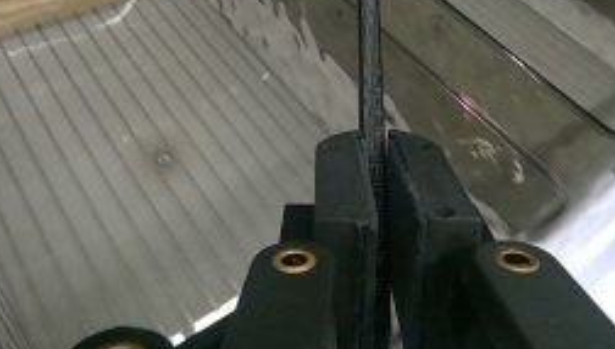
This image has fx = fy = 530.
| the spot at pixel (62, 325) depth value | 19.5 centimeters |
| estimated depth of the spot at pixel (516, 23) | 33.3 centimeters |
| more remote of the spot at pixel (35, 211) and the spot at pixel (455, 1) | the spot at pixel (455, 1) |
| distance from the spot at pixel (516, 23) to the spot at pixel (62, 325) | 30.3 centimeters |
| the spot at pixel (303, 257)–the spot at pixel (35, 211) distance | 18.2 centimeters |
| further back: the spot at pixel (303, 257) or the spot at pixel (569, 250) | the spot at pixel (569, 250) |
